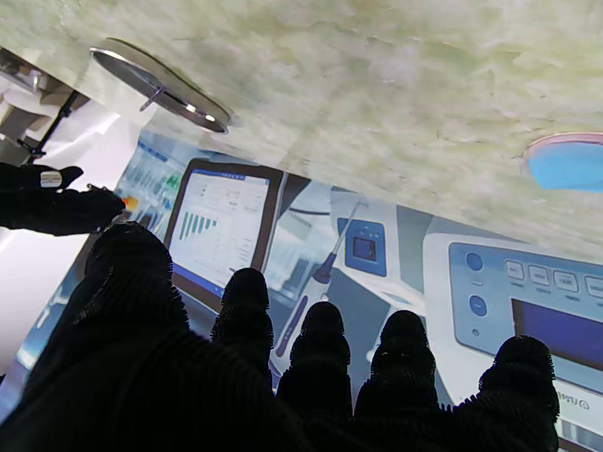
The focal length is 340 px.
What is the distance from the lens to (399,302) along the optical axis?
58.2 centimetres

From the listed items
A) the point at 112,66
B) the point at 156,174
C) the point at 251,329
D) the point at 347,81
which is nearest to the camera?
the point at 251,329

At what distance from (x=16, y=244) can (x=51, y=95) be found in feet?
2.076

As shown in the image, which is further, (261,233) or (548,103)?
(261,233)

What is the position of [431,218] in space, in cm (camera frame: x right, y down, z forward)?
(23.3, -1.3, 60.8)

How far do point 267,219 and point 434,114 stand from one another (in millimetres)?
571

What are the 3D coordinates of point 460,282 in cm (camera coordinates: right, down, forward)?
(25.8, 9.2, 54.7)

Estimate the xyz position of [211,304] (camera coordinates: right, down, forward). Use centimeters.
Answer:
(-20.7, 18.2, 80.0)

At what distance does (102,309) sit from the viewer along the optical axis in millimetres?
69

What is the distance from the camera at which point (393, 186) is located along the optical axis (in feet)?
1.624

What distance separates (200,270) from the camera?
85.9 centimetres

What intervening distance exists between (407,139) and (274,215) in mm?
500

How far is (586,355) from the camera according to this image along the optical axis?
0.444 metres

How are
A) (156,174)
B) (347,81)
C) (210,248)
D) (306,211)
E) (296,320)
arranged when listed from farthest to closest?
(156,174)
(210,248)
(306,211)
(296,320)
(347,81)

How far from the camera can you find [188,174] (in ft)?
3.318

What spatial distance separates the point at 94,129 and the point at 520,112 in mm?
1450

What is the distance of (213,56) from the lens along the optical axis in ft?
1.096

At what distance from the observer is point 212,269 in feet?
2.742

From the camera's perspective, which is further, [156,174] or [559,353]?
[156,174]

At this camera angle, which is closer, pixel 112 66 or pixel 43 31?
pixel 112 66

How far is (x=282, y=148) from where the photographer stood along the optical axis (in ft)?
1.808

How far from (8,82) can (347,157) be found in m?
1.633

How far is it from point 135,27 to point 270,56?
0.162m
